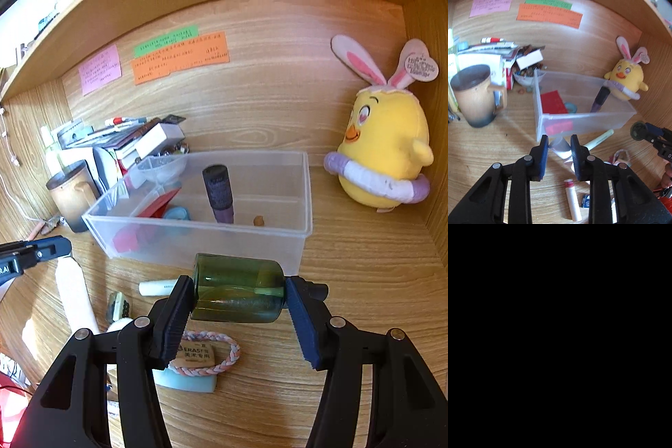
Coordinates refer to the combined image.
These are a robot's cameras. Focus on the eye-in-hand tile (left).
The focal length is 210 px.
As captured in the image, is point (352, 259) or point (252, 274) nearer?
point (252, 274)

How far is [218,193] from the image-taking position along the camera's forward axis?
0.714ft

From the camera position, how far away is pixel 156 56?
306mm

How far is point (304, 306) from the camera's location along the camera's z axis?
83mm

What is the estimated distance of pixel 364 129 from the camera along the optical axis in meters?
0.200

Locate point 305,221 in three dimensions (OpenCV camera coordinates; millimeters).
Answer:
(64, -3, 159)

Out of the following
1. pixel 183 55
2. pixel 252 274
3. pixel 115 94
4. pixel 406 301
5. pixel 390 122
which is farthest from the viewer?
pixel 115 94

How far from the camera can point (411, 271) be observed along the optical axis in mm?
167

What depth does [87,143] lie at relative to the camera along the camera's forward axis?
330 millimetres

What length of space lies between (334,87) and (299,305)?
13.95 inches

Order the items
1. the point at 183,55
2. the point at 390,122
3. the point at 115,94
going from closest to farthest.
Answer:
the point at 390,122
the point at 183,55
the point at 115,94

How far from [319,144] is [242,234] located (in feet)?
0.934

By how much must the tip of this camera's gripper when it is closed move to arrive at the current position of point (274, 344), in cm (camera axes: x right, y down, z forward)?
(3.2, 6.3, 2.7)

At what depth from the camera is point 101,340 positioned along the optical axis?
0.218 feet

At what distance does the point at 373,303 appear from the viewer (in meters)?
0.157

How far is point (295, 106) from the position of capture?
315 mm

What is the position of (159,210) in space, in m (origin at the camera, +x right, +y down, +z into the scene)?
(-0.090, -0.019, 0.289)

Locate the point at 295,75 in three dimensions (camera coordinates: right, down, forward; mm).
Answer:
(114, -250, 277)

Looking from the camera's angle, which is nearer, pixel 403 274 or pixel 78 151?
pixel 403 274

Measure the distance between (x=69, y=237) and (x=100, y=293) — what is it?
20.1 cm

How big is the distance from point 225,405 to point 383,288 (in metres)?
0.186

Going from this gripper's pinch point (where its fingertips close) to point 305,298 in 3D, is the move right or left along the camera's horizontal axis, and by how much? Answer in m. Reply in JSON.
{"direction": "right", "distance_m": 0.028}

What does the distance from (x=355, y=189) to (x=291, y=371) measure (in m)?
0.222

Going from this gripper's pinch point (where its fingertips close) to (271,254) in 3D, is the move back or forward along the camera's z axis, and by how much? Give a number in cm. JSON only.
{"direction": "forward", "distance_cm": 4.9}

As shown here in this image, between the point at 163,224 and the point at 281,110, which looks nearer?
the point at 163,224

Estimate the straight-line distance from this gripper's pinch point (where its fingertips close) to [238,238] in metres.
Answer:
0.052

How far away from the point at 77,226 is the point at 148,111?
27.6 cm
